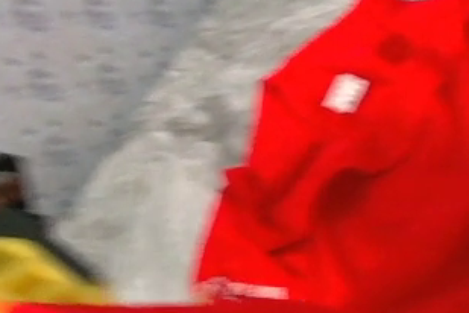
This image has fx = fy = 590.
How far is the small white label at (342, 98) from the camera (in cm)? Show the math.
Actual size ~ 3.5 cm
Opposite edges: (336, 111), (354, 76)
Size in the image = sqrt((354 - 336)**2 + (111 - 76)**2) = 39 px
Distance = focal length * actual size / size in the image = 590 * 3.5 / 39 = 52.9 cm
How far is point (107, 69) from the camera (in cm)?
77.9
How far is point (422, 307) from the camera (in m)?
0.33
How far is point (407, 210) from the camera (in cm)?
37.9
